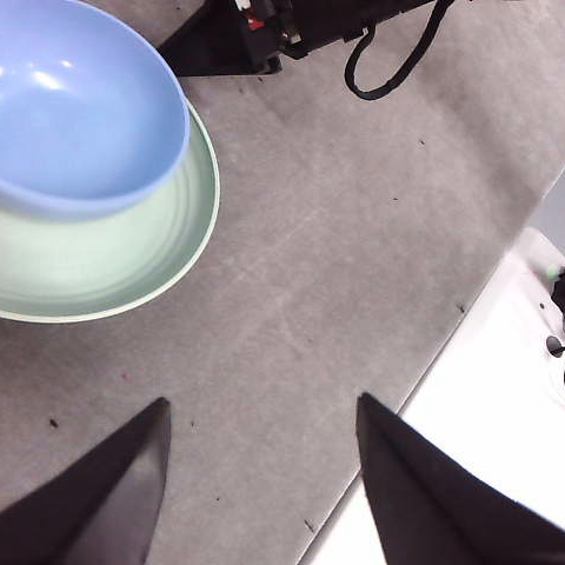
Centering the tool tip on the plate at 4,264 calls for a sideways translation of 14 cm to the left.
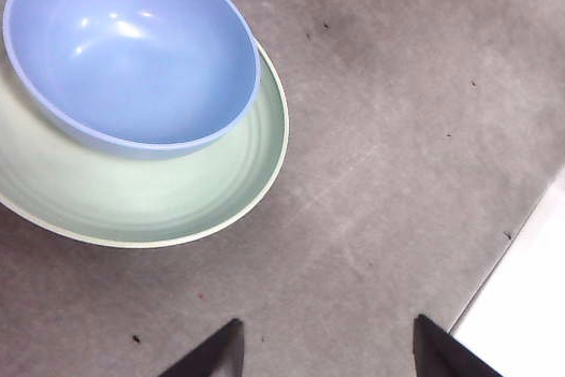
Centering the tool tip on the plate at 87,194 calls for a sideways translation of 14 cm to the left.
